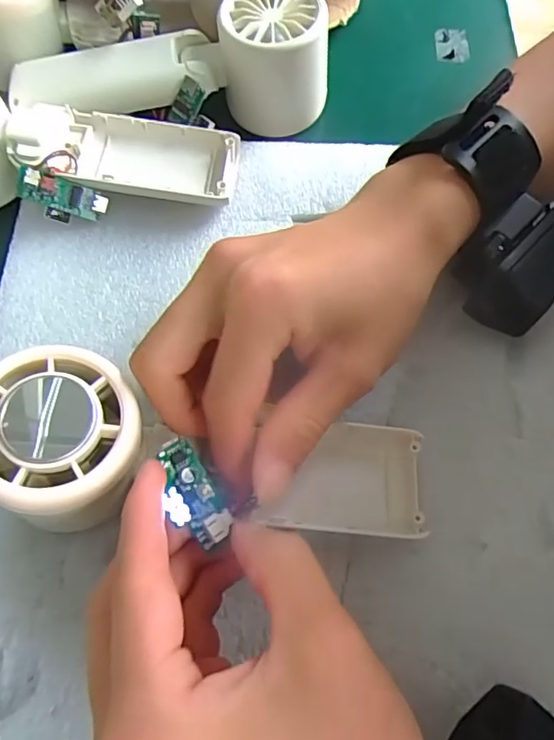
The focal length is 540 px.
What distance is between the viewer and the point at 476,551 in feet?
0.696

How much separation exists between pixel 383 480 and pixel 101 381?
0.381ft

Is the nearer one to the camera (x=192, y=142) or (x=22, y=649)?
(x=22, y=649)

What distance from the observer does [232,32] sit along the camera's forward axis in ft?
0.854

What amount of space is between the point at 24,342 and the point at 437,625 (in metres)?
0.210

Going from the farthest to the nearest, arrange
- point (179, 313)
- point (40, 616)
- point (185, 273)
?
point (185, 273)
point (40, 616)
point (179, 313)

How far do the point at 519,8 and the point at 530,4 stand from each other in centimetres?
1.8

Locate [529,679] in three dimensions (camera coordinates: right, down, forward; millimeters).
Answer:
(92, 112, 196)

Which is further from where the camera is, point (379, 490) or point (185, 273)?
point (185, 273)

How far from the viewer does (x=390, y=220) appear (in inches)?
7.97

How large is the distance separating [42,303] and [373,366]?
0.160 metres

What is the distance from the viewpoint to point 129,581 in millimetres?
143

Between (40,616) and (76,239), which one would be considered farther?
(76,239)

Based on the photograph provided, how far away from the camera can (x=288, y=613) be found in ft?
0.468

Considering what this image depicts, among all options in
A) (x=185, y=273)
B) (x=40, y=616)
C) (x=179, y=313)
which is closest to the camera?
(x=179, y=313)

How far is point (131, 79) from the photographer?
0.278 m

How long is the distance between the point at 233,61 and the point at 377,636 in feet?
0.888

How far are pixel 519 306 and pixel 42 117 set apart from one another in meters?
0.242

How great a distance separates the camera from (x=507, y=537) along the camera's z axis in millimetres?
213

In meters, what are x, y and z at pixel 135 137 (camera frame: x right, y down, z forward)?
(-0.072, -0.119, 0.276)

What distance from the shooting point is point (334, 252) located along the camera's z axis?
0.180 metres

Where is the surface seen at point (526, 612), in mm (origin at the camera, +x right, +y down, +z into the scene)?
(95, 92, 204)

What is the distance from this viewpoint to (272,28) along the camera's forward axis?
266mm
